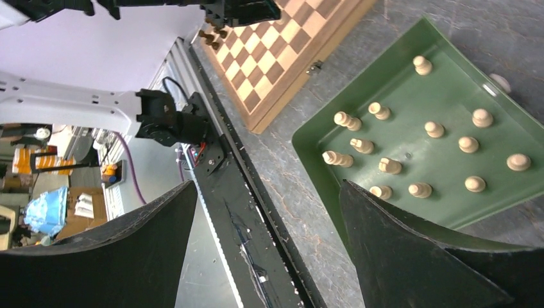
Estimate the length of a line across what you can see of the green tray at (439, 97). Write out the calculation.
Real size ≈ 19.1 cm
Edge pixels: (351, 81), (476, 221)
Apparent size = √((476 - 351)² + (221 - 81)²) = 188 px
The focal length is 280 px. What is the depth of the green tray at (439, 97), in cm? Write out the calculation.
Distance from the camera = focal length × real size / apparent size = 280 × 19.1 / 188 = 28.4 cm
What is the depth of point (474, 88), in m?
0.282
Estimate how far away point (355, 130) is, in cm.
36.1
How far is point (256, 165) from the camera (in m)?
0.480
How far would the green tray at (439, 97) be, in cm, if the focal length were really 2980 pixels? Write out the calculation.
Distance from the camera = focal length × real size / apparent size = 2980 × 19.1 / 188 = 302.8 cm
